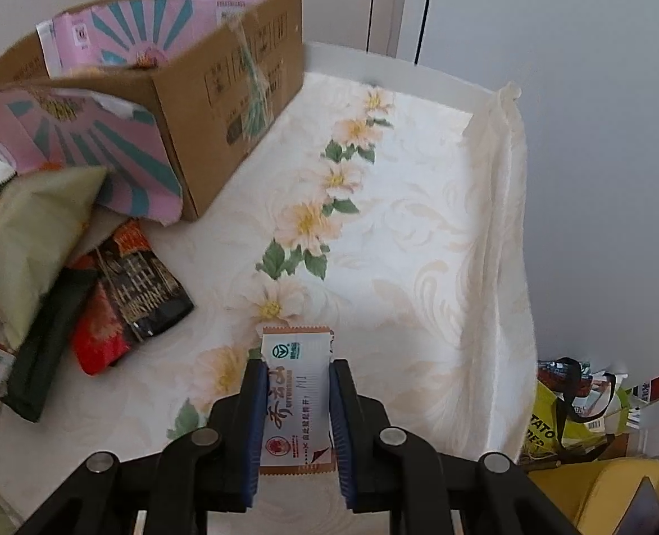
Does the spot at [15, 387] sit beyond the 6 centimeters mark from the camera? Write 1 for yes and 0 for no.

1

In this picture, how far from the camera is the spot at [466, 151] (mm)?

242

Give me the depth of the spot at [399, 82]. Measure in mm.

260

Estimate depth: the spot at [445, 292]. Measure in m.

0.184

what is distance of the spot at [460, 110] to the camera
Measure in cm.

25.8

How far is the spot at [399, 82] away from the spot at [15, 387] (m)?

0.347

